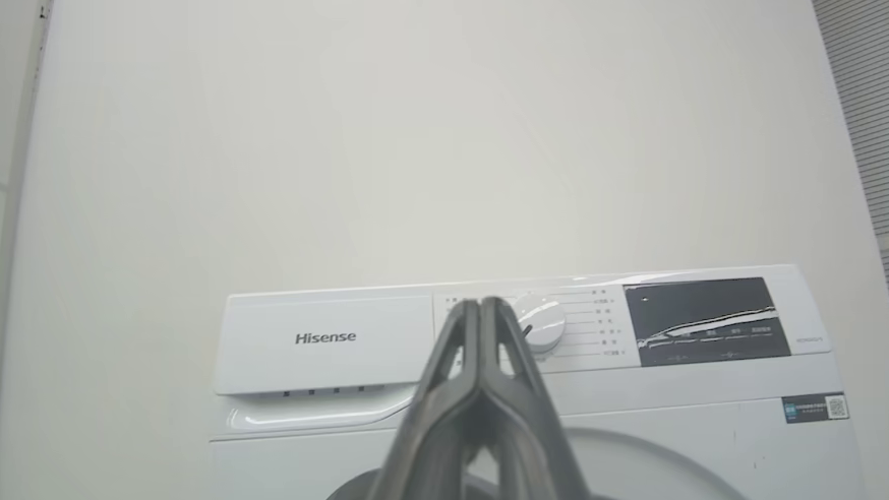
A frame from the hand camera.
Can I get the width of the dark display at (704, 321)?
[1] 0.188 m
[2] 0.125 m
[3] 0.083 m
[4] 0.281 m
[3]

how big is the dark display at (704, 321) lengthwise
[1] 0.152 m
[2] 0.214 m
[1]

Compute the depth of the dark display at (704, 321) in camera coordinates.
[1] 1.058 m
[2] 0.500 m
[2]

